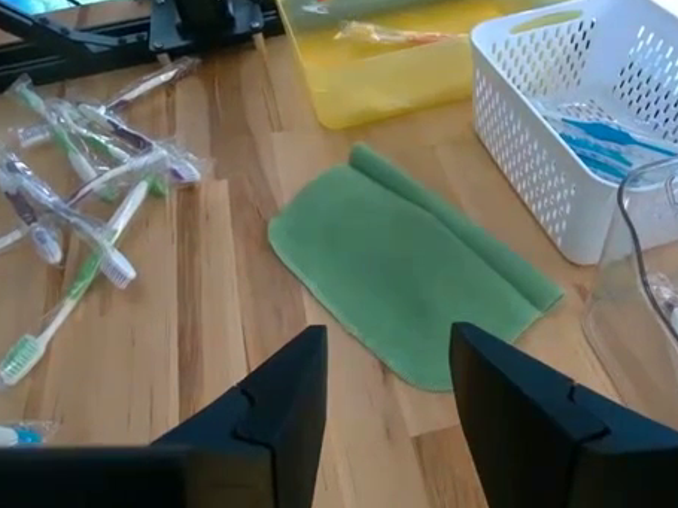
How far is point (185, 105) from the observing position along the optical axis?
486 mm

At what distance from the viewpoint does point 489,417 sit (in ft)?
0.267

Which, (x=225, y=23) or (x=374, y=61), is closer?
(x=374, y=61)

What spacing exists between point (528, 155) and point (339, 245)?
144 millimetres

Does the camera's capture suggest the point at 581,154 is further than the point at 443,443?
Yes

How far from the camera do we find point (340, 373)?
29.8 cm

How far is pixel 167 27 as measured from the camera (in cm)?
54.0

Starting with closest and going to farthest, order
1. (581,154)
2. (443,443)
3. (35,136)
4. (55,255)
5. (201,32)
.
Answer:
1. (443,443)
2. (55,255)
3. (581,154)
4. (35,136)
5. (201,32)

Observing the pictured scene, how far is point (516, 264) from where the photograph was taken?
0.317 metres

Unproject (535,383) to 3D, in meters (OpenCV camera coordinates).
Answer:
(0.030, 0.020, 0.073)

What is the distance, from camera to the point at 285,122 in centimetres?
45.1

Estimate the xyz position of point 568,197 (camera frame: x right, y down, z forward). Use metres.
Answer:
(0.140, -0.035, 0.291)

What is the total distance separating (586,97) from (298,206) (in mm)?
278

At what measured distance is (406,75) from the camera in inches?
16.16

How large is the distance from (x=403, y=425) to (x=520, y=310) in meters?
0.104

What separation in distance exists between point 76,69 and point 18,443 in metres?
0.409

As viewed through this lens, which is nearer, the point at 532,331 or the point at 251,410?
the point at 251,410

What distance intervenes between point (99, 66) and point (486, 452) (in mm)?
587

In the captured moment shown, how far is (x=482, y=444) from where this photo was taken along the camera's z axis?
86 millimetres

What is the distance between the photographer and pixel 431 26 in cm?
52.3

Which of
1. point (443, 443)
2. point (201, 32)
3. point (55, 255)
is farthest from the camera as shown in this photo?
point (201, 32)

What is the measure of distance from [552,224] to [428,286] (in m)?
0.096

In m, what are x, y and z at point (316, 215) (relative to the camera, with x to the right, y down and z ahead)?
(-0.017, -0.029, 0.371)
